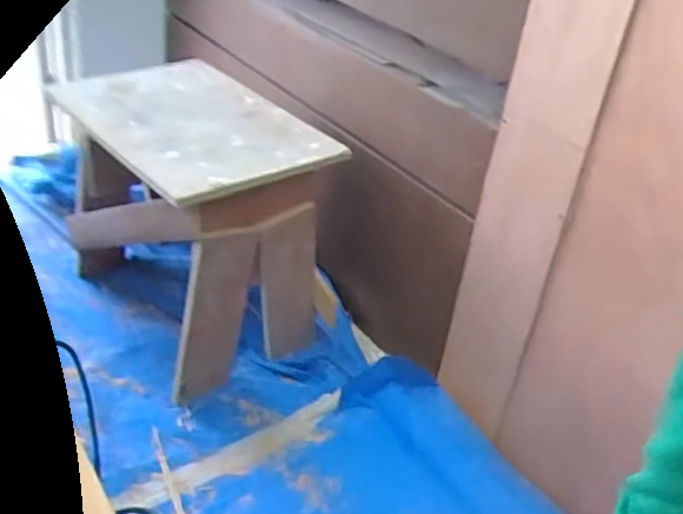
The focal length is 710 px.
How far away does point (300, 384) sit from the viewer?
1.58 metres

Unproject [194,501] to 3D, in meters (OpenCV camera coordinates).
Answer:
(-0.277, 0.462, 1.342)

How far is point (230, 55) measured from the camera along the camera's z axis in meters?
1.99

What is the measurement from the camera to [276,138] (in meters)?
1.47

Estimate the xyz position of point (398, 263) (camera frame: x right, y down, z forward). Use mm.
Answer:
(137, 15, 1698)

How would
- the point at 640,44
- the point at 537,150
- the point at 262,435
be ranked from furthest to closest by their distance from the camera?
the point at 262,435, the point at 537,150, the point at 640,44

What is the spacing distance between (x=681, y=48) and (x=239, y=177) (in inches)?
30.09

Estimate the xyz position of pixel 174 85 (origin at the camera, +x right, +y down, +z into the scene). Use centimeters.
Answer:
(-36.6, -37.6, 156.0)

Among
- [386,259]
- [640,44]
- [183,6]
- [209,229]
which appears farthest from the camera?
[183,6]

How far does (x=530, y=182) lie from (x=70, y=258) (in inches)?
47.90

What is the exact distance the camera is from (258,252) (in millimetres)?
1472

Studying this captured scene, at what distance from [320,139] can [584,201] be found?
567 millimetres

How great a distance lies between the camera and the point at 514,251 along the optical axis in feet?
4.10

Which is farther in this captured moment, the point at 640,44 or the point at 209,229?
the point at 209,229

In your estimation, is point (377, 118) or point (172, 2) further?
point (172, 2)

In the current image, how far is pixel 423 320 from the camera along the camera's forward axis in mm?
1801

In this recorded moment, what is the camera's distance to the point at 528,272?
1263mm

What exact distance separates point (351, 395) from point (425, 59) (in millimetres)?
724

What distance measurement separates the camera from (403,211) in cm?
159.0

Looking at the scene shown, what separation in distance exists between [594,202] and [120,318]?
109.7 cm

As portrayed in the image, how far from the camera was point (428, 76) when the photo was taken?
1430 millimetres

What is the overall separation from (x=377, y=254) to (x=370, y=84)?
389 mm

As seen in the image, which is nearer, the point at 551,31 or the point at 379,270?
the point at 551,31
